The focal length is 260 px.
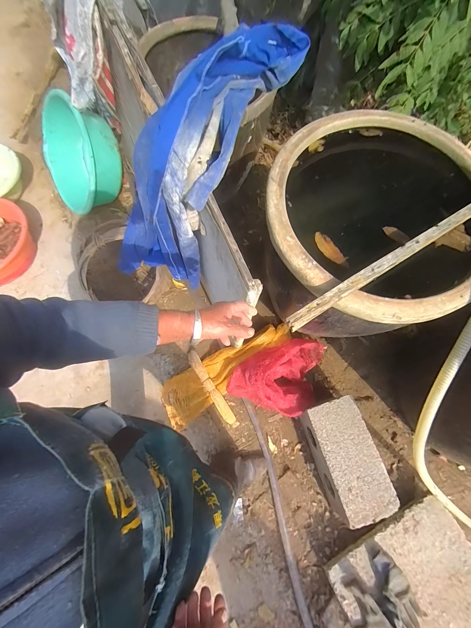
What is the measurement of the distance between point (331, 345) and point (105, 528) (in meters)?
1.229

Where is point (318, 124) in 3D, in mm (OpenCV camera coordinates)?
(237, -535, 719)

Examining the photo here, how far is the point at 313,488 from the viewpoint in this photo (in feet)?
3.591

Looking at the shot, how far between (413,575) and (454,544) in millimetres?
193

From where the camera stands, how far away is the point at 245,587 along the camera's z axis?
3.284 feet

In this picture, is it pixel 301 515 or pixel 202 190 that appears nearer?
pixel 202 190

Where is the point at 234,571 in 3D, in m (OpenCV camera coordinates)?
(0.000, 0.997, 1.020)

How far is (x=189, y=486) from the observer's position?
21.77 inches

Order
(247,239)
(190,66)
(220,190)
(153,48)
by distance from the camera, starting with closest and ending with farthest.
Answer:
1. (190,66)
2. (153,48)
3. (220,190)
4. (247,239)

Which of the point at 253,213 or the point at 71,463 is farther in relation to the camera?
the point at 253,213

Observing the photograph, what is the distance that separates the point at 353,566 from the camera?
91.1cm

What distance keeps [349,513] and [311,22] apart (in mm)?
2239

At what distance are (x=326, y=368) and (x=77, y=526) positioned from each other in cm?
120.2

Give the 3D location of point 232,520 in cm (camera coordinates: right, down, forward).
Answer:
(-0.5, 82.8, 105.7)

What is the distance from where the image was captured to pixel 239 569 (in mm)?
1019

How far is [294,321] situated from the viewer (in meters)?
0.528

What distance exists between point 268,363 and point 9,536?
903 mm

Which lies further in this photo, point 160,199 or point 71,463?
point 160,199

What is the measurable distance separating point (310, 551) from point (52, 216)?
2142 millimetres

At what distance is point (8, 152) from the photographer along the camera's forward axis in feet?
5.044

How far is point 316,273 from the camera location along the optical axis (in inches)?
23.26

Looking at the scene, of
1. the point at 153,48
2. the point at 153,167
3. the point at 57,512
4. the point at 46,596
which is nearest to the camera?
the point at 46,596

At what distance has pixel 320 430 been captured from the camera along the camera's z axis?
975 millimetres
